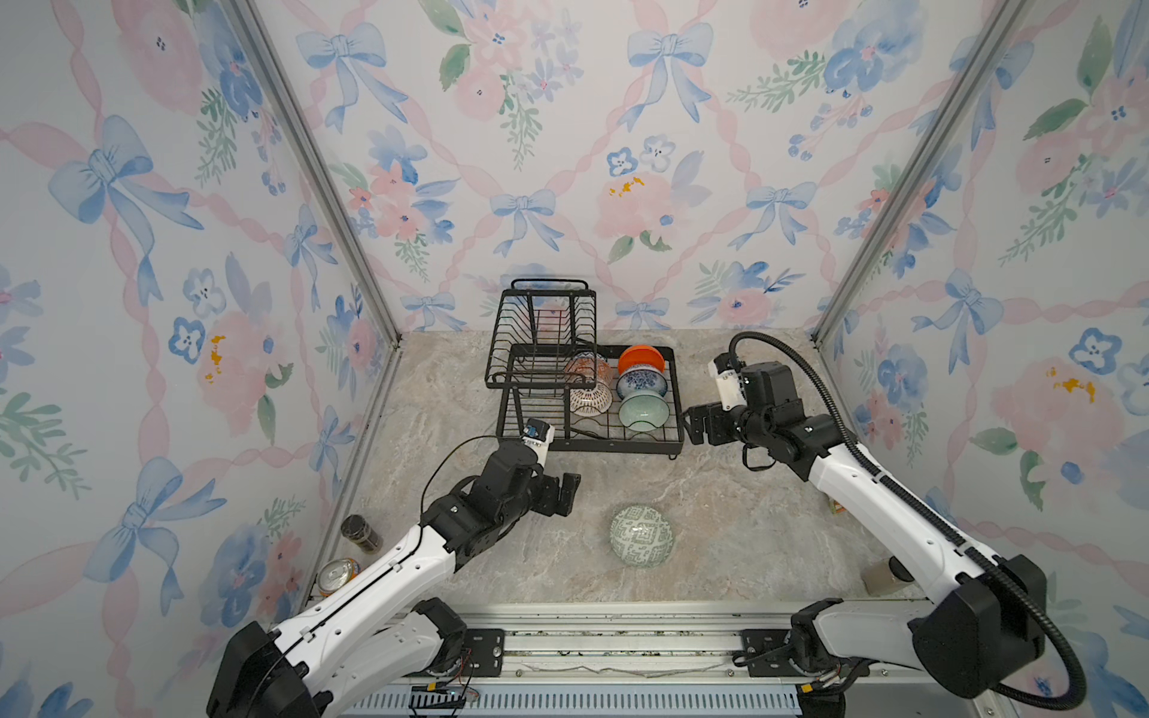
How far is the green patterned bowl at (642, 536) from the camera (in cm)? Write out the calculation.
Actual span ≈ 11.1 cm
Edge pixels: (620, 515), (663, 558)
Span in the image = √((663 - 620)² + (558 - 515)²) = 61 px
Focal length ≈ 450 px
Depth = focal length × actual span / span in the image = 450 × 11.1 / 61 = 81.9 cm
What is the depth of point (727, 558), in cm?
86.1
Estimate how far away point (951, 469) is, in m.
0.829
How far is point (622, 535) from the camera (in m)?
0.867
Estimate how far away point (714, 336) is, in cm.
123.7
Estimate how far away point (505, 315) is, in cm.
96.8
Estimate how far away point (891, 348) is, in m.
1.000
